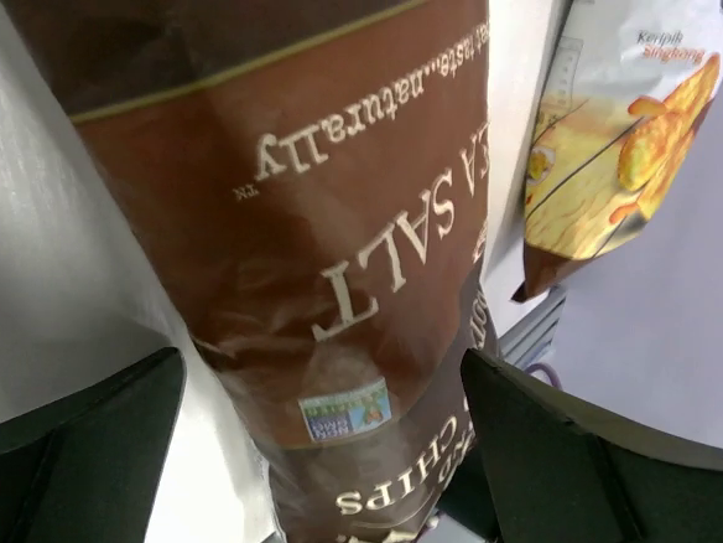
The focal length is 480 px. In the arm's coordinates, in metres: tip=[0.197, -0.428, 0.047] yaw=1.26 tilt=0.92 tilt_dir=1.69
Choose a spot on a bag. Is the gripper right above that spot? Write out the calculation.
Bag: at (634, 77)
Going straight down, the gripper lands at: (323, 364)
Offset right in the image ≈ 0.234 m
Offset up in the image ≈ 0.068 m
Image right, in the arm's axes = (cos(yaw), sin(yaw)) = (cos(1.26), sin(1.26)) = (0.306, 0.952)
Image up, in the arm's axes = (-sin(yaw), cos(yaw)) = (-0.952, 0.306)
Move = offset right × image right + offset up × image up = 0.234 × (0.306, 0.952) + 0.068 × (-0.952, 0.306) = (0.007, 0.244) m
Target = tip + move = (0.197, -0.428) + (0.007, 0.244) = (0.204, -0.184) m
Distance to move = √(0.007² + 0.244²) = 0.244 m
Lined up (within 0.02 m)? 0.244 ≥ 0.02, so no
